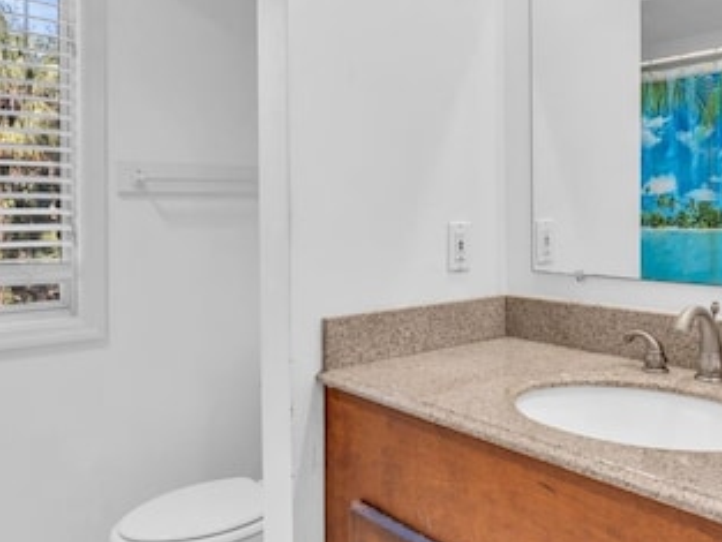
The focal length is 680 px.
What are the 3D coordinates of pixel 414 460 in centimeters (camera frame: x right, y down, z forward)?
(10, 32, 121)

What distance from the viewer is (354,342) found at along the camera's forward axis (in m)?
1.47

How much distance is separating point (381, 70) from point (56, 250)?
1.30 meters

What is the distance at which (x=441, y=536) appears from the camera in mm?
1162

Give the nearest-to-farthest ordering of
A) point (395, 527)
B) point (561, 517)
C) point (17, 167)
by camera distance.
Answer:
point (561, 517) < point (395, 527) < point (17, 167)

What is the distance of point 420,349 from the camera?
1.56m

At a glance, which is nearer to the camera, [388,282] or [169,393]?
[388,282]

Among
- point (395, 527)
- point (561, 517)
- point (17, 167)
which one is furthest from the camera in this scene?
point (17, 167)

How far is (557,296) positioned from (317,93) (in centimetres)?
75

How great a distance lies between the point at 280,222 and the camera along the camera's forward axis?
1417 mm

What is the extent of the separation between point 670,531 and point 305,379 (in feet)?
2.56

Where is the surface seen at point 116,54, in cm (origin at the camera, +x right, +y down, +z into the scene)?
(-78, -71, 225)

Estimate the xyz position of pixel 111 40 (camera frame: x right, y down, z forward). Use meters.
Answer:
(-0.79, -0.75, 2.24)

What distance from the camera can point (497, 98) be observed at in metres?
1.71

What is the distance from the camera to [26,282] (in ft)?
7.19

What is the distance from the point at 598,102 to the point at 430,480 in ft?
3.08

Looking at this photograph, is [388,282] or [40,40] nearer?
[388,282]

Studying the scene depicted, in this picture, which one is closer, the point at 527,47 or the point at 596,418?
the point at 596,418

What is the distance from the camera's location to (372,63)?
1.47m

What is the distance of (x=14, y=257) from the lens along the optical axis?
7.17 ft

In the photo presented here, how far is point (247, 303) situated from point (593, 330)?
1.41 metres

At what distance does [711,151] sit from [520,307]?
1.96 ft

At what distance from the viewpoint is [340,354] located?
1451mm
